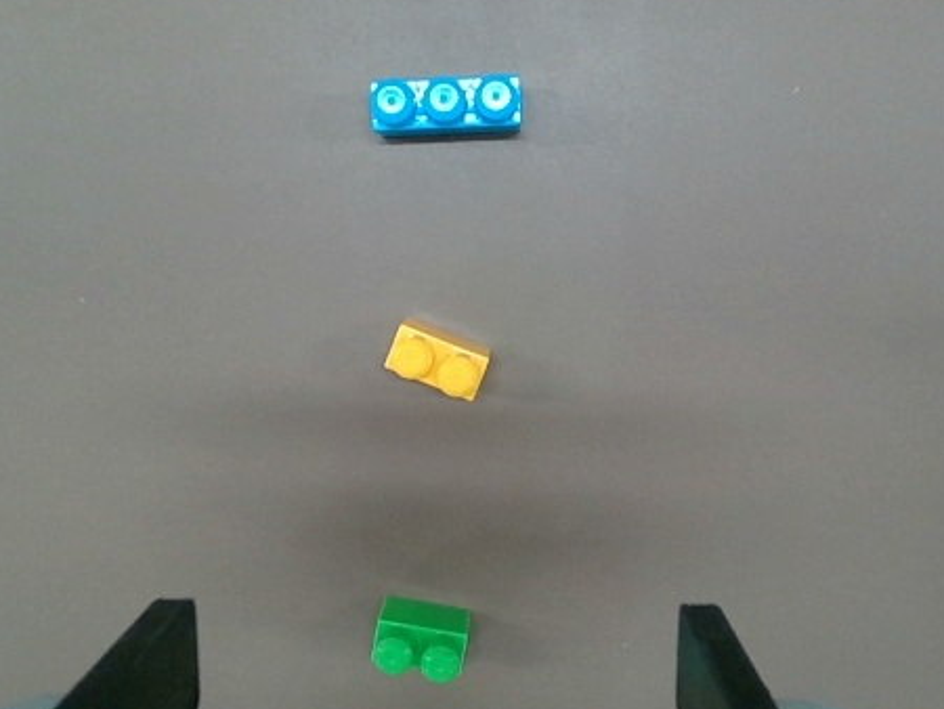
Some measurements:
What offset, measured in the gripper's frame, separates the fingertips from the green two-stud brick at pixel 420,638? A rough figure will do. Say it as you would aloud.
two inches to the left; eight inches down; fourteen inches forward

How much approach distance remains between the fingertips and the blue three-stud brick at pixel 447,105? A rough figure will do. Say it as you would aloud.
fourteen inches

Determine if the yellow block is positioned left of the end effector.
yes

